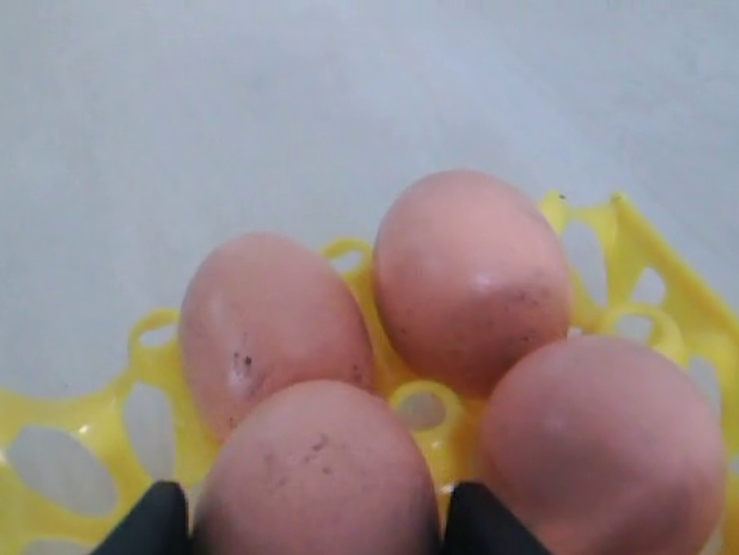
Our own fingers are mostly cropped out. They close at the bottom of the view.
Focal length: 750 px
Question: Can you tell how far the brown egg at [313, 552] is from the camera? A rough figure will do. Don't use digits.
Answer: ninety-six millimetres

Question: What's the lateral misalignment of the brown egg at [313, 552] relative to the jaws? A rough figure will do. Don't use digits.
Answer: one millimetre to the left

